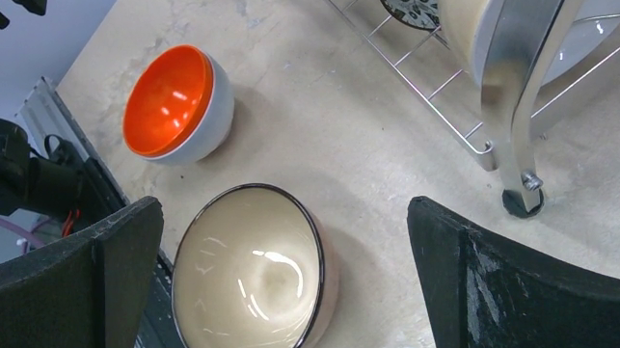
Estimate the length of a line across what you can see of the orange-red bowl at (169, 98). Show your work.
Real size ≈ 11.3 cm
Edge pixels: (139, 154), (197, 48)
Size in pixels = √((197 - 139)² + (154 - 48)²) = 121 px
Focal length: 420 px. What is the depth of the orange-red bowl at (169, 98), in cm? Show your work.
Depth = focal length × real size / size in pixels = 420 × 11.3 / 121 = 39.2 cm
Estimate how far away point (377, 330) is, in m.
0.29
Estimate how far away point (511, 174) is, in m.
0.21
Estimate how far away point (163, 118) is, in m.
0.42
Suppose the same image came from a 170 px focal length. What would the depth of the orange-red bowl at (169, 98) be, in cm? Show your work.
Depth = focal length × real size / size in pixels = 170 × 11.3 / 121 = 15.9 cm
